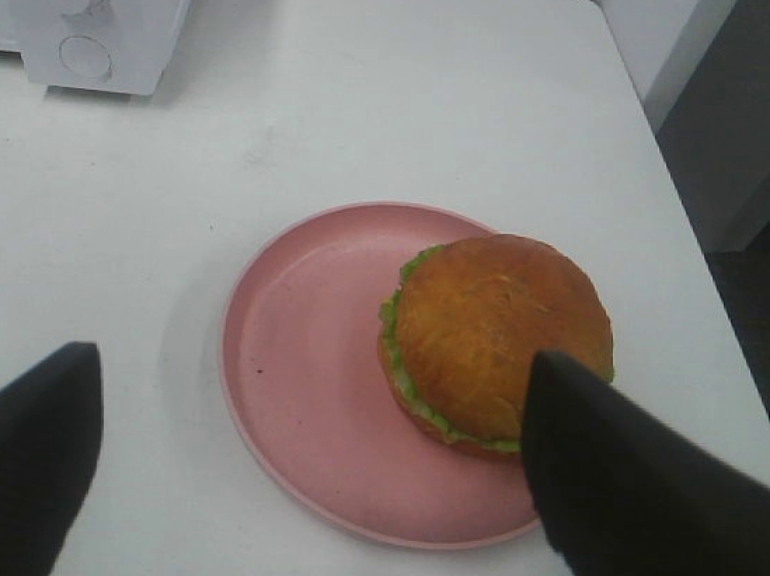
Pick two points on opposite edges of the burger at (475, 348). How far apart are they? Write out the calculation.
True span ≈ 10.8 cm
Edge pixels: (400, 406), (579, 268)
Apparent span = sqrt((579 - 400)^2 + (406 - 268)^2) = 226 px
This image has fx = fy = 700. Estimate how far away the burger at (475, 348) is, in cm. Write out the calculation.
Depth = focal length * true span / apparent span = 700 * 10.8 / 226 = 33.5 cm
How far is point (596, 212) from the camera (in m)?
0.49
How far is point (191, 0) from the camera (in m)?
0.63
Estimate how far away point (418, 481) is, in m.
0.35
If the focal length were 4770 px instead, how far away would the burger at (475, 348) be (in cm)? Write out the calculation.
Depth = focal length * true span / apparent span = 4770 * 10.8 / 226 = 227.9 cm
